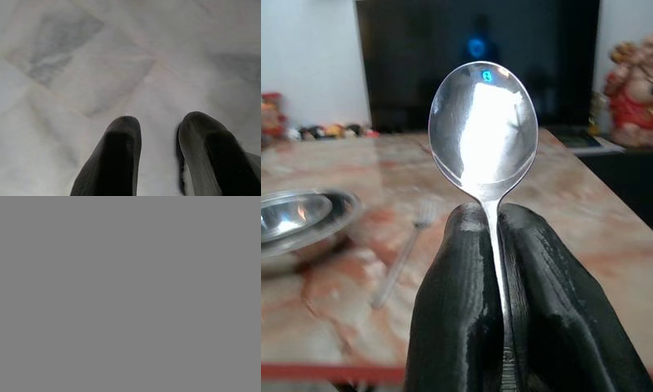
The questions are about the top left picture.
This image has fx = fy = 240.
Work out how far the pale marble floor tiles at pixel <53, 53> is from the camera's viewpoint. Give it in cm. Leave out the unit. 71.2
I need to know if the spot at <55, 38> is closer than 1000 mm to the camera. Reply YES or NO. YES
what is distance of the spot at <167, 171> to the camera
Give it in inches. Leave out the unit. 24.9
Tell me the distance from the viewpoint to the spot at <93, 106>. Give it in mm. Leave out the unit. 676
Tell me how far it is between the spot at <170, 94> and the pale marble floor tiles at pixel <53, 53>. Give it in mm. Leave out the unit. 356
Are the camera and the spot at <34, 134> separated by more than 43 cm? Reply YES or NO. YES
